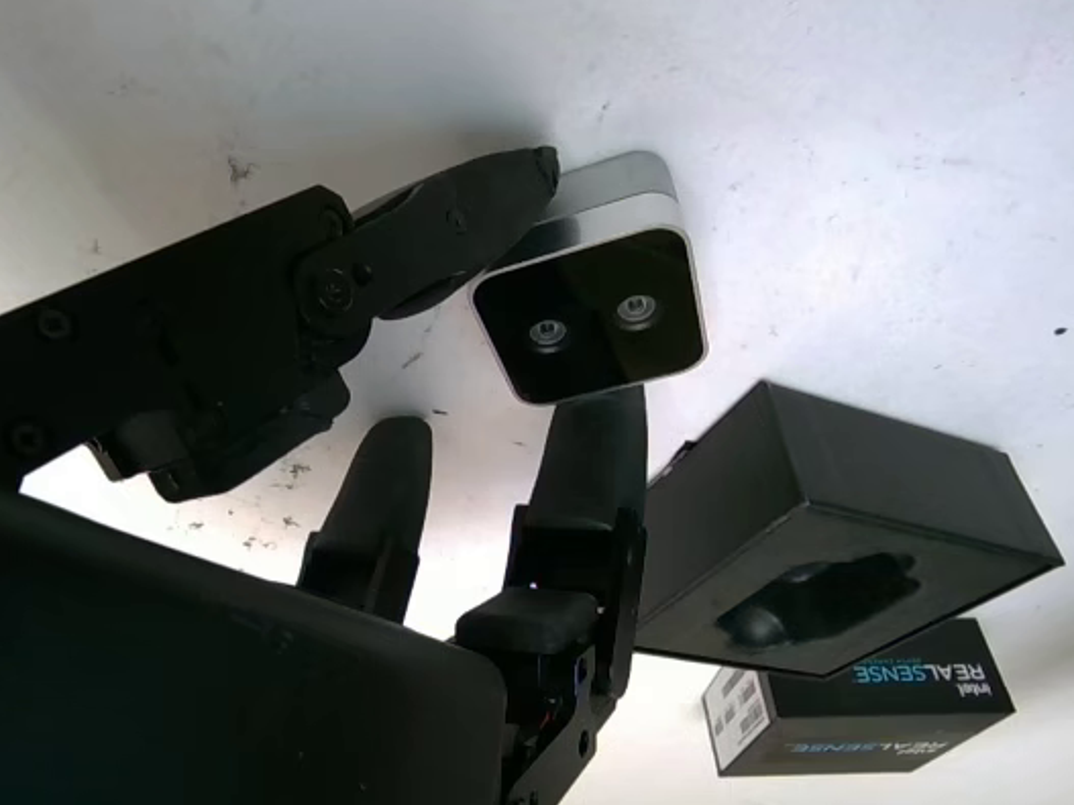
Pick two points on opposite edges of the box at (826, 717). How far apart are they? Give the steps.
True size ≈ 12.3 cm
Edges: (711, 742), (1002, 679)
Size in pixels = √((1002 − 711)² + (742 − 679)²) = 298 px
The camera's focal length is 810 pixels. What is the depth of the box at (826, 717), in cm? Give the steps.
Distance from the camera = focal length × true size / size in pixels = 810 × 12.3 / 298 = 33.4 cm
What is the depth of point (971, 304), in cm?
18.6
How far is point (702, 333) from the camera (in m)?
0.162
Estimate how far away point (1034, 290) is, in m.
0.182
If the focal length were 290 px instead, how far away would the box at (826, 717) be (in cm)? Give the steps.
Distance from the camera = focal length × true size / size in pixels = 290 × 12.3 / 298 = 12.0 cm
